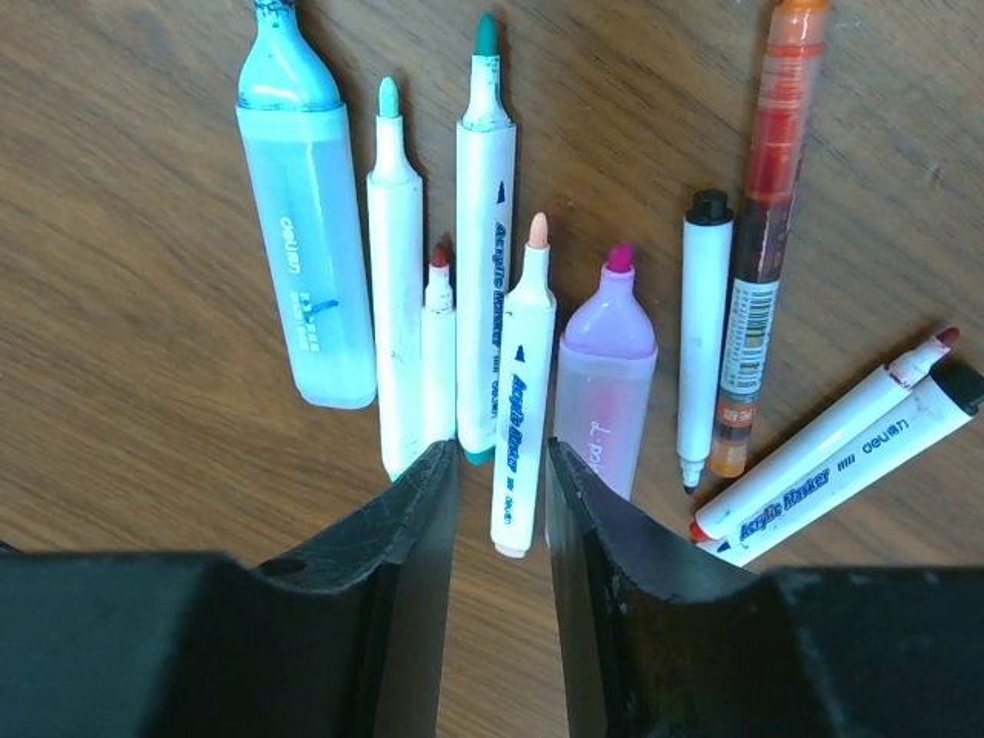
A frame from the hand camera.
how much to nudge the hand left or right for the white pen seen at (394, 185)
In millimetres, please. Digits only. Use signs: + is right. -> -23
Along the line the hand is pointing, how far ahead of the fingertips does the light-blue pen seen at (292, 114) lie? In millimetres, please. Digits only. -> 38
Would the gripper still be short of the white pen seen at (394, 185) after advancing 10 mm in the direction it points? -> yes
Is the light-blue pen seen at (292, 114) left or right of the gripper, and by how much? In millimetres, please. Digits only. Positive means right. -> -42
